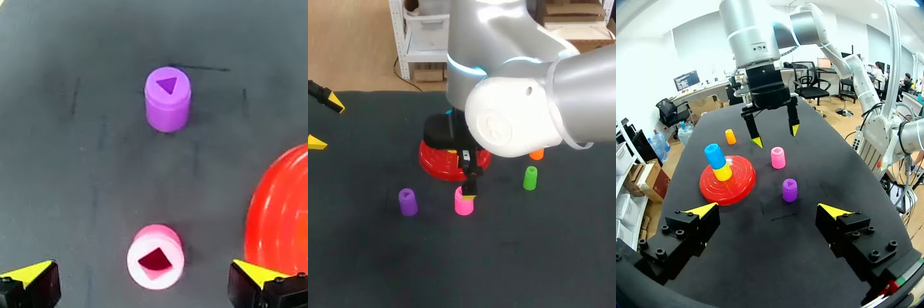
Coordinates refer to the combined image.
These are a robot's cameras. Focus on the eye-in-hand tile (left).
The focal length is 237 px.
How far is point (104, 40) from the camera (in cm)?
21.4
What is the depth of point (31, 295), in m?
0.076
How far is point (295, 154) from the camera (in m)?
0.174
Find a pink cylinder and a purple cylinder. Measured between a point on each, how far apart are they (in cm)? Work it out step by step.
Pink cylinder: at (154, 257), depth ~ 13.7 cm
Purple cylinder: at (168, 98), depth ~ 14.8 cm
Difference across the image ~ 10.0 cm
Depth difference = 14.8 - 13.7 = 1.1 cm
Straight-line distance = sqrt(difference across the image**2 + depth difference**2) = sqrt(10.0**2 + 1.1**2) = 10.1 cm
